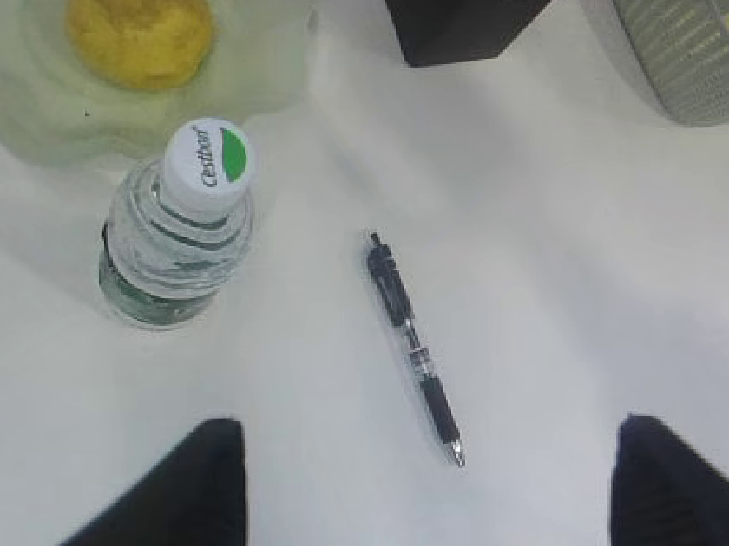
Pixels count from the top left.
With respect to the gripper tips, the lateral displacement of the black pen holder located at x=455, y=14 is 1.8 cm to the right.
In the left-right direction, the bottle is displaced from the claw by 9.6 cm to the left.
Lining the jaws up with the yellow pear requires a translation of 14.6 cm to the left and 2.5 cm up.
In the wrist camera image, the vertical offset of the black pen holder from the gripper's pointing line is 2.3 cm up.
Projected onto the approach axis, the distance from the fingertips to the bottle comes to 21.1 cm.
